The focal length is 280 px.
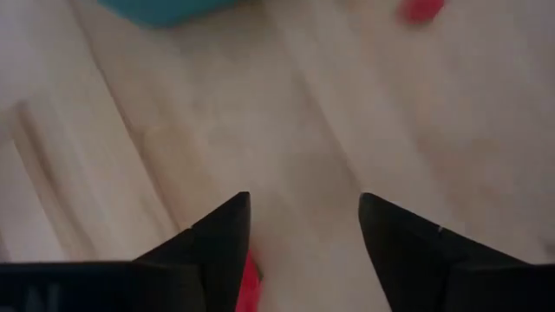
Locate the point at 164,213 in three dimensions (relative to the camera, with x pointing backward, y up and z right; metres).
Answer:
(-0.212, -0.041, -0.087)

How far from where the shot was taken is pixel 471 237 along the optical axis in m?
0.193

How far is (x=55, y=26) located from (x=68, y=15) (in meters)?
0.014

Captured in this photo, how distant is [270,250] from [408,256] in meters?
0.143

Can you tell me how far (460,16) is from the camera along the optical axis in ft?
0.662

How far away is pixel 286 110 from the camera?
20.9cm

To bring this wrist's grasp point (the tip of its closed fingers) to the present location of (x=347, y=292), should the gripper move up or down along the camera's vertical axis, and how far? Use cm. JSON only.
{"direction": "down", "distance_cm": 7.5}

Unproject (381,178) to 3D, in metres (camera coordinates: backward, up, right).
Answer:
(-0.200, -0.013, 0.072)

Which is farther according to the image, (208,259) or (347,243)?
(347,243)

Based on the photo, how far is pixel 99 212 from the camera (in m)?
0.217

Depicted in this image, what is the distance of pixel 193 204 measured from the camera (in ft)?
0.692

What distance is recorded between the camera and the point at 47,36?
0.230 m

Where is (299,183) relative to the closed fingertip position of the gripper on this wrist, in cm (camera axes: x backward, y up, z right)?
(-9.6, 0.2, 0.4)

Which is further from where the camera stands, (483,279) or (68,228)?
(68,228)

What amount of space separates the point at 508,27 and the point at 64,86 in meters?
0.341

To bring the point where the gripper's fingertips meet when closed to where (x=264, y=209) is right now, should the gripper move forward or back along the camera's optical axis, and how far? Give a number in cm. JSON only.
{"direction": "forward", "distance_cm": 9.7}

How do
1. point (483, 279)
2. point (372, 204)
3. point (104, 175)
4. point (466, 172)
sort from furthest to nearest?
point (104, 175)
point (466, 172)
point (372, 204)
point (483, 279)

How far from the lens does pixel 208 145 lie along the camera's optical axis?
21.3cm

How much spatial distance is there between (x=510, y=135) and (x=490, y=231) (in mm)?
69

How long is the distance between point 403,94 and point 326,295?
0.154 meters

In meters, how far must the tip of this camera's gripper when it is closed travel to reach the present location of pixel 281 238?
0.102

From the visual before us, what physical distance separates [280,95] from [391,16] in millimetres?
101

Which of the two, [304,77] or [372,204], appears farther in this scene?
[304,77]

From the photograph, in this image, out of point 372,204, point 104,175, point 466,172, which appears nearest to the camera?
point 372,204

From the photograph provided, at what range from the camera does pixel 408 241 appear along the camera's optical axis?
0.073 m

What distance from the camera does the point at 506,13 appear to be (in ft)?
0.653

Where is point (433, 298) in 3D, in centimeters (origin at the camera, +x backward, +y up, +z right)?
(-6.4, -3.2, 3.6)
